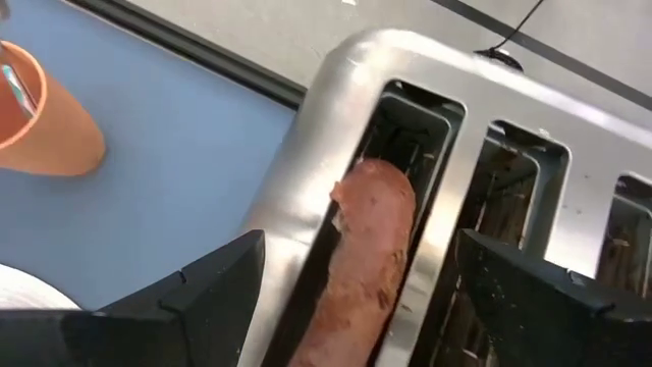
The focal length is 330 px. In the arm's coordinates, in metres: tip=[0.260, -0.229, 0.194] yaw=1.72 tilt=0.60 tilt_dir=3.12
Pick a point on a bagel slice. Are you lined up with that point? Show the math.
Bagel slice: pixel (372, 254)
Going straight down, the gripper lands at: (360, 241)
Offset right in the picture ~ 0.002 m
Offset up in the picture ~ -0.004 m
Picture right, in the arm's axes = (cos(yaw), sin(yaw)) = (cos(1.72), sin(1.72)) = (-0.149, 0.989)
Picture up, in the arm's axes = (-sin(yaw), cos(yaw)) = (-0.989, -0.149)
Move = offset right * picture right + offset up * picture up = 0.002 * (-0.149, 0.989) + (-0.004) * (-0.989, -0.149) = (0.004, 0.003) m
Goal = tip + move = (0.260, -0.229) + (0.004, 0.003) = (0.264, -0.226) m
Distance to move = sqrt(0.004**2 + 0.003**2) = 0.005 m
Lined up (within 0.02 m)? 0.005 < 0.02, so yes
